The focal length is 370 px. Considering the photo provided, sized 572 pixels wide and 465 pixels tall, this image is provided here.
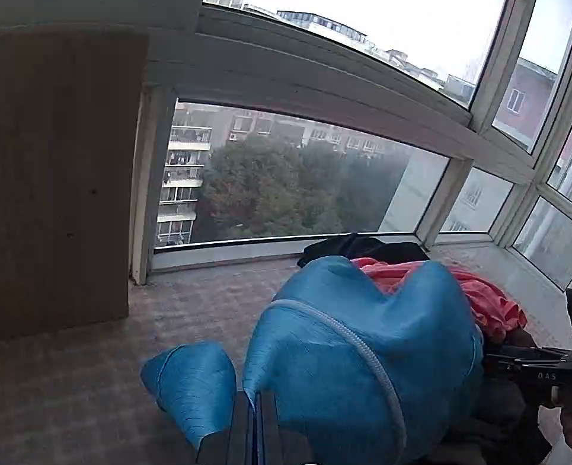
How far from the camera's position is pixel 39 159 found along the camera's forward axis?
1.156ft

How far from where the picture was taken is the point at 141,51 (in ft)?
1.227

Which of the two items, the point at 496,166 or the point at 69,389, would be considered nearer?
the point at 69,389

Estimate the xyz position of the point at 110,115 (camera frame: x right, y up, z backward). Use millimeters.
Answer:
(-203, 148, -387)

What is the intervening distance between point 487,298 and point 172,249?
0.571 m

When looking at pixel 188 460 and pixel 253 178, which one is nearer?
pixel 188 460

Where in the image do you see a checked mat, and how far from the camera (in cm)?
(72, 395), 36.8 cm

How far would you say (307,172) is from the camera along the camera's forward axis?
758mm

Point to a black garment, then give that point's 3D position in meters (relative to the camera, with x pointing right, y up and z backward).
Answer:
[357,247], at (0.167, -0.031, -0.854)

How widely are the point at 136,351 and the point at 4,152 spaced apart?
0.324m

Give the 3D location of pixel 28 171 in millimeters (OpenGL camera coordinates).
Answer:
(-296, 86, -349)

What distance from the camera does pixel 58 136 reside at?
35.7 cm

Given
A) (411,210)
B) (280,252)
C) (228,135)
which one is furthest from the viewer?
(411,210)

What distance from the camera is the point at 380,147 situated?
0.841m

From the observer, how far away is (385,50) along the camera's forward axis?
27.43 inches

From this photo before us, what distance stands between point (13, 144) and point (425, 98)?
80.0cm

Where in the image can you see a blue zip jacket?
(357, 343)

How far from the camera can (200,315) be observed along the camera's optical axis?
1.852 ft

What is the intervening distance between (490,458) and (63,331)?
2.209 feet

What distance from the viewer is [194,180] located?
62.1 centimetres
